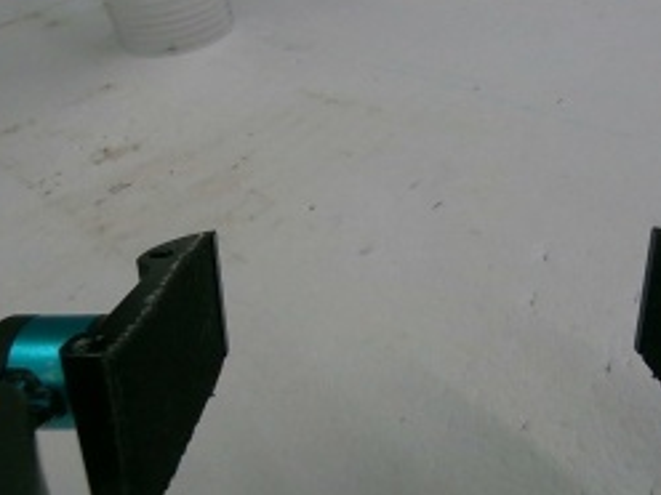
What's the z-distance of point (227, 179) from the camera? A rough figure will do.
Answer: Around 231 mm
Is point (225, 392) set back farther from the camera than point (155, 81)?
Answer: No
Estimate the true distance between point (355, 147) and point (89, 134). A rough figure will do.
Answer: Around 129 mm
